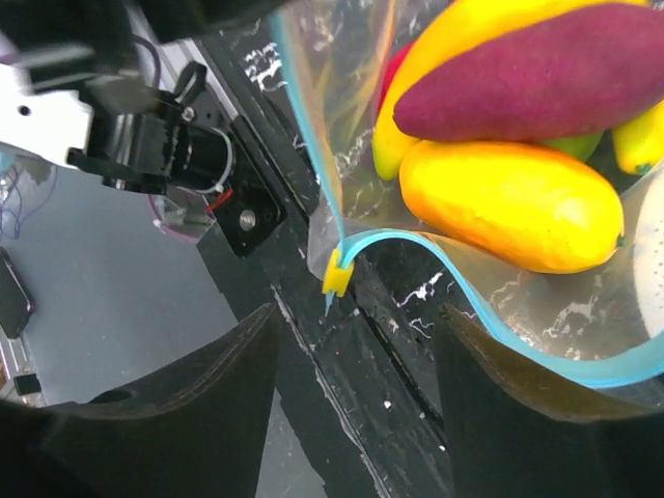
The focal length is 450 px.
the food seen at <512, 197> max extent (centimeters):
10.8
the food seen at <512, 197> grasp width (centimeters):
4.9
